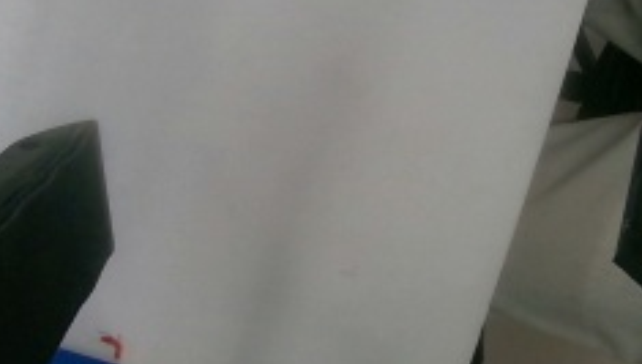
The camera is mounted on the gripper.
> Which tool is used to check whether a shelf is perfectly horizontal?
A spirit level
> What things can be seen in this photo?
A large pale sheet-like surface, dark gripper-like pieces, creased light material, small red and blue marks
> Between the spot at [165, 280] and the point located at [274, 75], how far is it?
9.5 cm.
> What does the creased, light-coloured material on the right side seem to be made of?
It seems to be made of fabric.
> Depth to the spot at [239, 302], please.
24.9 cm.
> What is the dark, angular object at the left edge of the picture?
It looks like one of the gripper's fingers.
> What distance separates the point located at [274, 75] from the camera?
23.5 cm.
